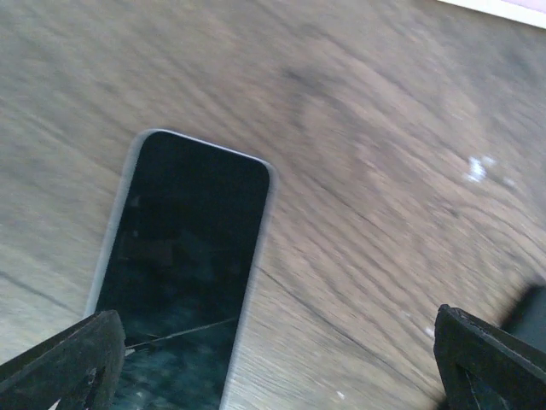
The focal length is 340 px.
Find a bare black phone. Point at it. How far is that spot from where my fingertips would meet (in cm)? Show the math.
Where the fingertips would meet: at (278, 329), depth: about 9.5 cm
Bare black phone: at (181, 248), depth: about 16.1 cm
Ahead = object depth - fingertip depth = 16.1 - 9.5 = 6.6 cm
Right of the fingertips: about -4.6 cm
Down from the fingertips: about -1.5 cm
Straight-line distance = sqrt(ahead^2 + right^2 + down^2) = sqrt(6.6^2 + (-4.6)^2 + (-1.5)^2) = 8.2 cm
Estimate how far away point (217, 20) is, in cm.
17.5
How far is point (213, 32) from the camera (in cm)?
17.5
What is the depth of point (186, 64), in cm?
17.0
